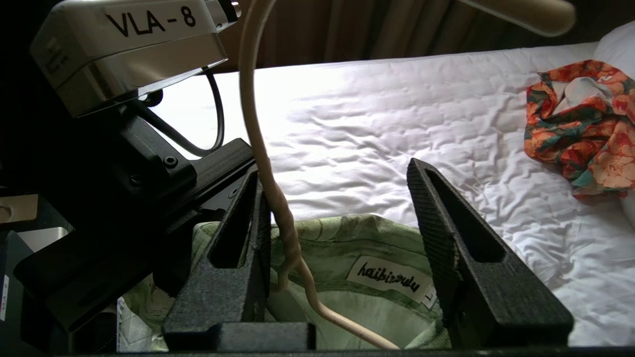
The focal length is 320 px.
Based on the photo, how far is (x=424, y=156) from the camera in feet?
2.482

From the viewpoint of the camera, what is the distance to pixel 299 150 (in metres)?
0.715

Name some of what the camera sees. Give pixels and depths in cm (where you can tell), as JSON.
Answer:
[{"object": "orange-and-dark-green crumpled garment", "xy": [580, 124], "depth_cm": 71.9}, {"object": "bed", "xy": [397, 129], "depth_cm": 78.4}, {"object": "thin cream-white wire hanger", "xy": [257, 148]}, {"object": "light green leaf-print shirt", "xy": [337, 238]}]

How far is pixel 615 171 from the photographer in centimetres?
66.9

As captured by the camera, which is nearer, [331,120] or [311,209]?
[311,209]

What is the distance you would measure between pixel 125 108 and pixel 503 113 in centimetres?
93.0

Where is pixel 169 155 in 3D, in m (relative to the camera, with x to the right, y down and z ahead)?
(-0.067, -0.011, 0.142)

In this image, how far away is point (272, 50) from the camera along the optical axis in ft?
5.941

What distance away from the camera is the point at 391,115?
31.70 inches

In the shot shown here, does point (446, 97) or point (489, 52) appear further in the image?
point (489, 52)

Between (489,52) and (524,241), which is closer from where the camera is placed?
(524,241)

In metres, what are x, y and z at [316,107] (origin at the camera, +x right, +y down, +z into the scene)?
(-0.007, -0.180, 0.791)

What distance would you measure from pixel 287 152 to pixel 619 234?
2.445ft

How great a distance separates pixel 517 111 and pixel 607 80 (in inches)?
8.59

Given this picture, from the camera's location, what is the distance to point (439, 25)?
156.4 cm

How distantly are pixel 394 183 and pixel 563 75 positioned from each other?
25.57 inches

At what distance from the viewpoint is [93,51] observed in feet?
0.273

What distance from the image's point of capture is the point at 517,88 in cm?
90.6
